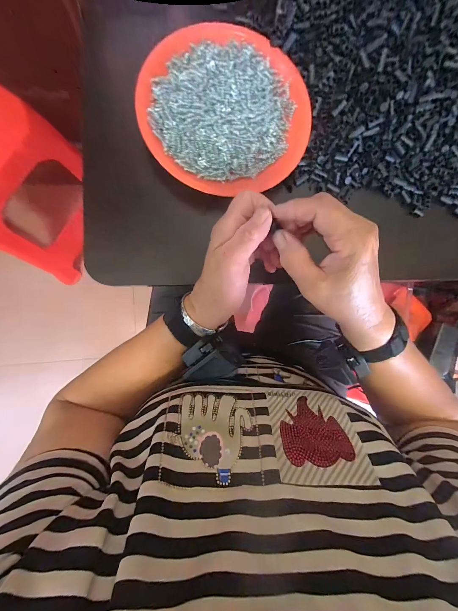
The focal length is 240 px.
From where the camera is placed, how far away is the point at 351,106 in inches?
11.57

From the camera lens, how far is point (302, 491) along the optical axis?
0.17 meters

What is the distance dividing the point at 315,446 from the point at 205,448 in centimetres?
9.1

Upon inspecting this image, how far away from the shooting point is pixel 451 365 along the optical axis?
60.7 cm

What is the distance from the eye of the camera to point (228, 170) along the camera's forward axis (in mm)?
288

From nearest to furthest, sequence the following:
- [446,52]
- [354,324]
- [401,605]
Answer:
[401,605] < [354,324] < [446,52]

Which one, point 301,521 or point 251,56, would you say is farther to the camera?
point 251,56

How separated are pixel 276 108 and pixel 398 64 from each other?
0.14 meters

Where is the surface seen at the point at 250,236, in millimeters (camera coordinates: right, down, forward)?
(18, -57, 202)

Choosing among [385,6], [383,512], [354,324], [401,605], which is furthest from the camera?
[385,6]

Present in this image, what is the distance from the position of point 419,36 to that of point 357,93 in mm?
81

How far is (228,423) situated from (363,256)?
17.5cm

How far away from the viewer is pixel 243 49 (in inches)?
11.03

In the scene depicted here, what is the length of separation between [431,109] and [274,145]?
0.19m

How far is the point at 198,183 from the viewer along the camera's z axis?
0.904 ft

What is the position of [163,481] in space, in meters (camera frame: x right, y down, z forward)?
(-0.043, 0.116, 0.161)

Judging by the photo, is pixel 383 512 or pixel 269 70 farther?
pixel 269 70

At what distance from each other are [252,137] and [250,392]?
289 millimetres

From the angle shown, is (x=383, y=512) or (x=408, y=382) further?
(x=408, y=382)

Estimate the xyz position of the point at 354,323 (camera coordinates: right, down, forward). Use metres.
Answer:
(0.114, 0.016, 0.222)

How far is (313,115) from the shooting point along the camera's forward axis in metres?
0.29

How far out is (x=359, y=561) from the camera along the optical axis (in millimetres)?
141

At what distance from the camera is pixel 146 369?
0.27 meters
